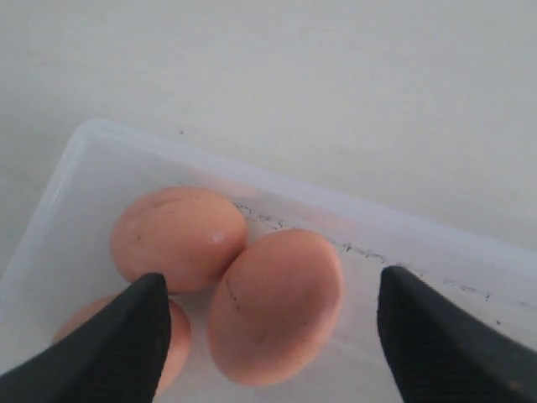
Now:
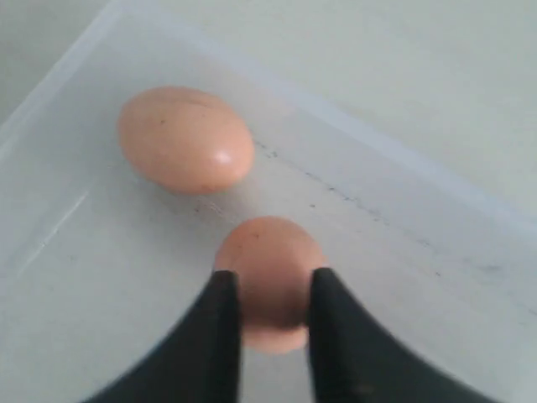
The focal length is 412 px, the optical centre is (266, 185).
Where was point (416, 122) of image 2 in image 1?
[424, 150]
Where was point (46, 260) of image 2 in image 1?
hidden
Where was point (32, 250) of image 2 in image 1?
hidden
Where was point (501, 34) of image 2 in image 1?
[493, 28]
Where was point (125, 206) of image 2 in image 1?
hidden
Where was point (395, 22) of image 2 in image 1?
[373, 50]
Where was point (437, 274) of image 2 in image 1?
[495, 319]
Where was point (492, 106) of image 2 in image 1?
[506, 108]
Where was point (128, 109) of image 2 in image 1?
[118, 227]
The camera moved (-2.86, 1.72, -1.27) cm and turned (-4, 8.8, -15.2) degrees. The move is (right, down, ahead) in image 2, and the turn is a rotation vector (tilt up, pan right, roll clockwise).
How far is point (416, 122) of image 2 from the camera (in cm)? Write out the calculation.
Same point in image 1: (424, 150)
Lens distortion: small
Without the rotation = (424, 150) rotated by (4, -8.8, 15.2) degrees = (363, 156)
Parallax in x = 363 - 416 = -53 px
Pixels from centre = 363 - 266 = 97 px
Depth = (focal length * move right - pixels from centre * move ahead) / parallax = (412 * (-2.86) - 97 * (-1.27)) / (-53) = (-1178.32 - (-123.19)) / (-53) = -1055.13 / (-53) = 19.9 cm
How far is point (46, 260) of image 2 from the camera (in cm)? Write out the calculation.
Same point in image 1: hidden, so can't triangulate
Depth: about 19.1 cm
